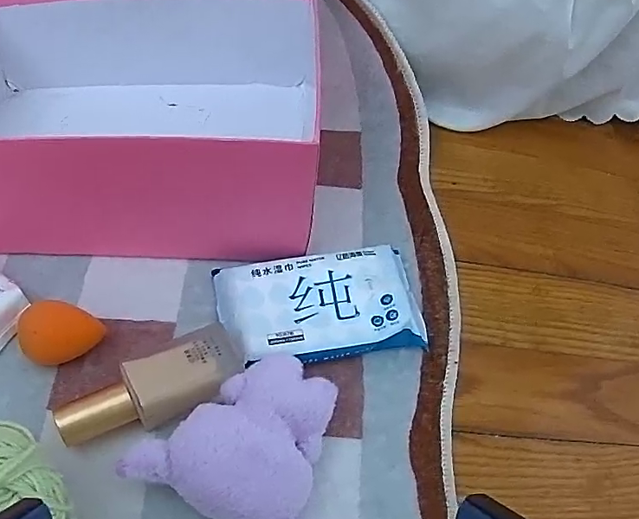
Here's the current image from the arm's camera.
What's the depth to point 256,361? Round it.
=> Roughly 36 centimeters from the viewpoint.
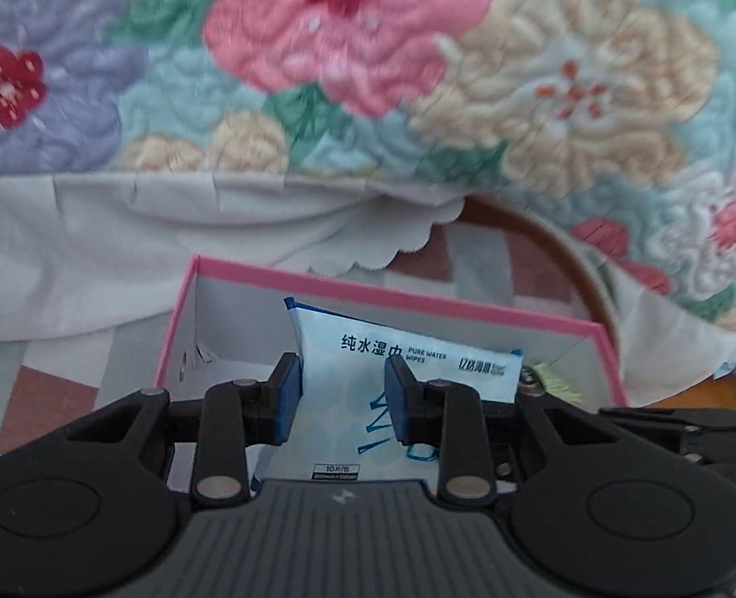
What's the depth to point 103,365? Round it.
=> Roughly 25 centimeters from the viewpoint.
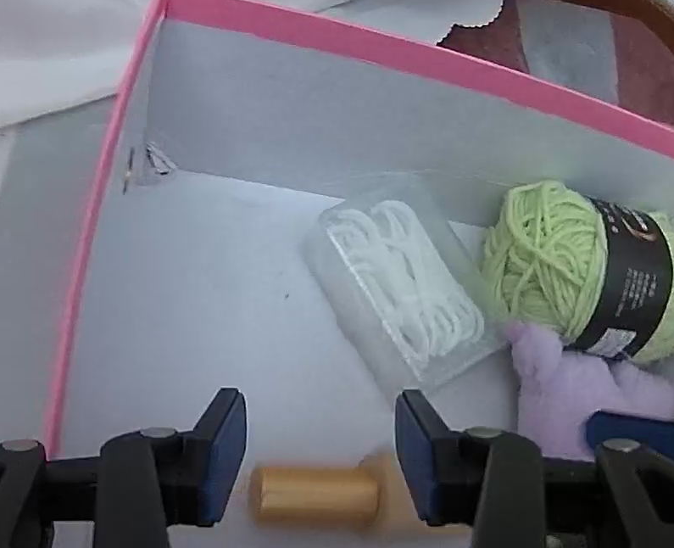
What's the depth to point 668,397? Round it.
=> Roughly 29 centimeters from the viewpoint.
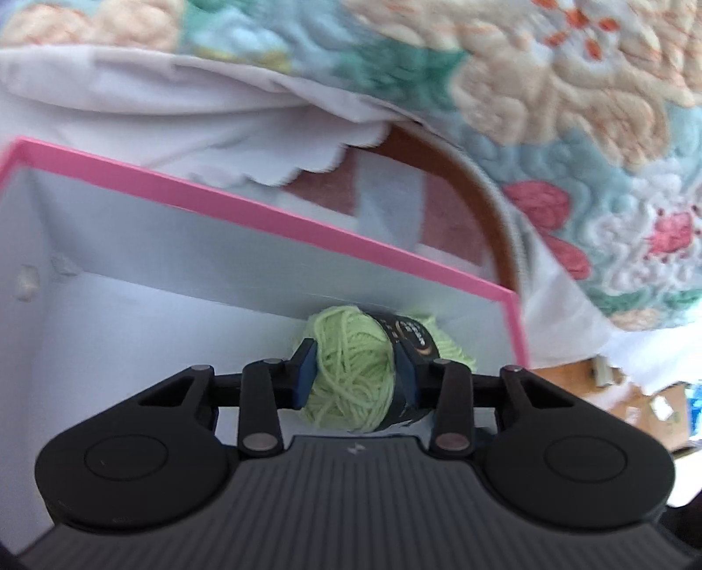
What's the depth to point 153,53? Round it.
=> Roughly 11 centimeters from the viewpoint.
